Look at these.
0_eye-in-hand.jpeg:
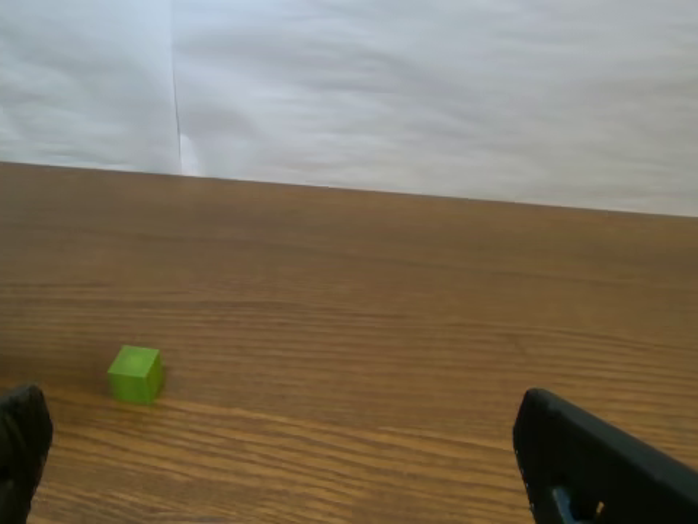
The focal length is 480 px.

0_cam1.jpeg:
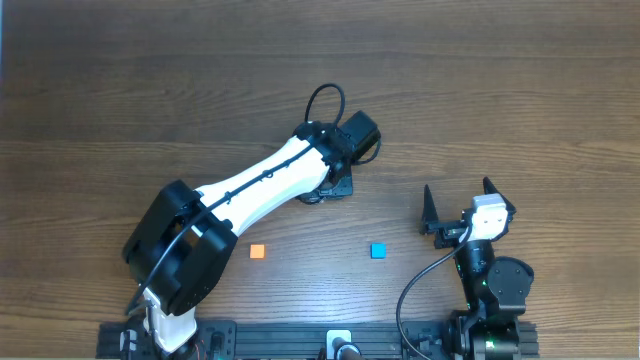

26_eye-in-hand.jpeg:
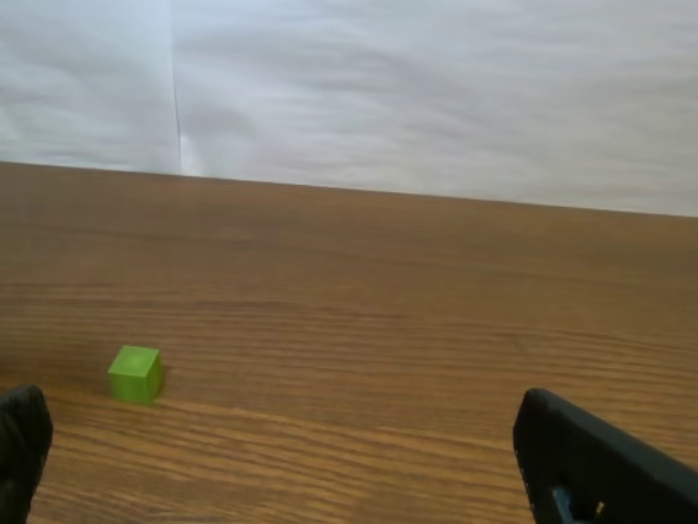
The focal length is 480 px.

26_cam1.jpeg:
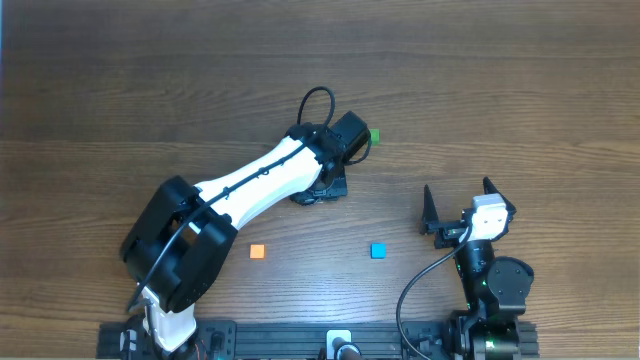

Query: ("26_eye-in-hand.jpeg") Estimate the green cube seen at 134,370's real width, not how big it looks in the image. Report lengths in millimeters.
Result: 36 millimeters
